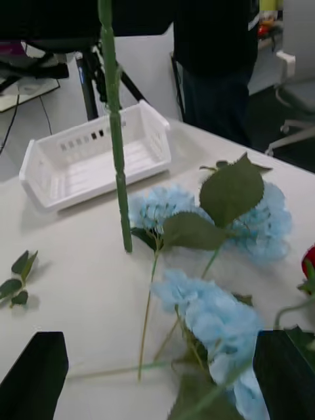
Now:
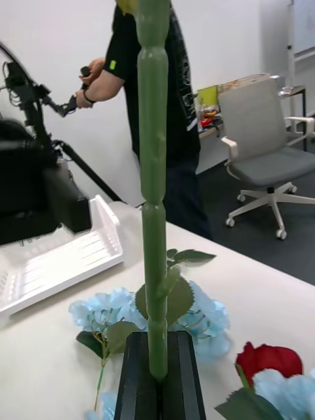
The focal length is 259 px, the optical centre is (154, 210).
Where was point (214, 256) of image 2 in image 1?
[270, 169]
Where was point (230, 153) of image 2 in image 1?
[285, 71]
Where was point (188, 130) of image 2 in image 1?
[248, 29]
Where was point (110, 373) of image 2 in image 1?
[162, 264]
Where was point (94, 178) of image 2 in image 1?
[132, 90]
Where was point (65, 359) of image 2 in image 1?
[116, 250]
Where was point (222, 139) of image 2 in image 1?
[277, 53]
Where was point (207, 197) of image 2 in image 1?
[246, 126]
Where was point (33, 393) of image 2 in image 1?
[89, 274]
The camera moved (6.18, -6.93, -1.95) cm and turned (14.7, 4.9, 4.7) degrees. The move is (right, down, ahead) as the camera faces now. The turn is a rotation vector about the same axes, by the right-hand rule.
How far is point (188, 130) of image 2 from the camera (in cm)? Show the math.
In image 1: (248, 29)
Lens distortion: too large to triangulate
Depth ≈ 106.0 cm
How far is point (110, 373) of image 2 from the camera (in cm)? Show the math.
In image 1: (162, 264)
Lens distortion: small
Without the rotation = (162, 264) rotated by (-14.7, -4.9, -4.7) degrees = (147, 339)
Parallax in x = 147 − 110 = 37 px
Pixels from centre = 147 − 154 = -7 px
Depth = (focal length × move right − pixels from centre × move ahead) / parallax = (259 × 6.18 − (-7) × (-1.95)) / 37 = (1600.62 − 13.65) / 37 = 1586.97 / 37 = 42.9 cm
